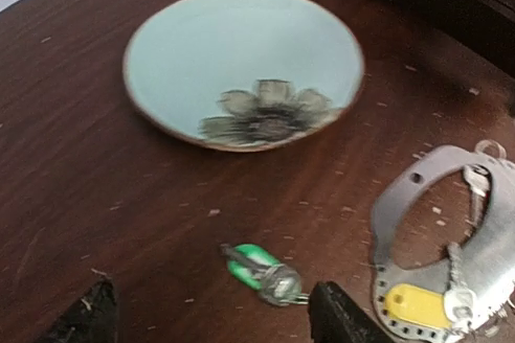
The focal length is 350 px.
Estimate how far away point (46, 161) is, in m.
0.26
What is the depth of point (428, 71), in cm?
28.7
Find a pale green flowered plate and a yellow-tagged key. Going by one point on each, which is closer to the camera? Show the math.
Pale green flowered plate: at (237, 68), depth ≈ 29.4 cm
Yellow-tagged key: at (411, 303), depth ≈ 16.9 cm
Comparison: 16.9 < 29.4
Closer to the camera: yellow-tagged key
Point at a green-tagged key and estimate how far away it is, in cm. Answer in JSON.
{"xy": [253, 266], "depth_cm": 19.9}
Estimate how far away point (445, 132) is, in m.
0.25
